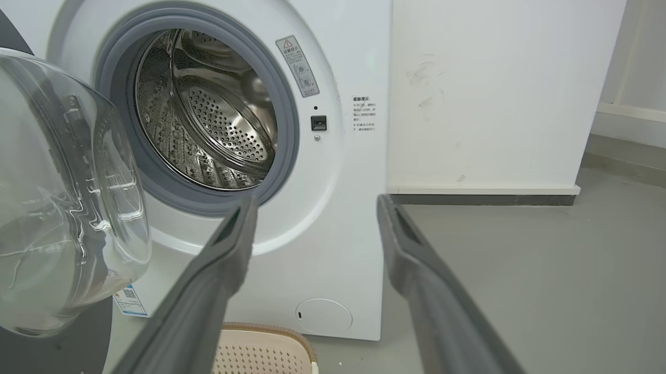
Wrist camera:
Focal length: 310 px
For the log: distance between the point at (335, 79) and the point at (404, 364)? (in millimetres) 565 millimetres
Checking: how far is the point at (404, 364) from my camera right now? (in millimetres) 624 millimetres
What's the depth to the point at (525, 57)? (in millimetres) 902 millimetres
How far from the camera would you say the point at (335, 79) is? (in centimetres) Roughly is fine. 40 centimetres
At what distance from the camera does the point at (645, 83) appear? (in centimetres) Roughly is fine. 119 centimetres
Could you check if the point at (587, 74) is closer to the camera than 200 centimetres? yes
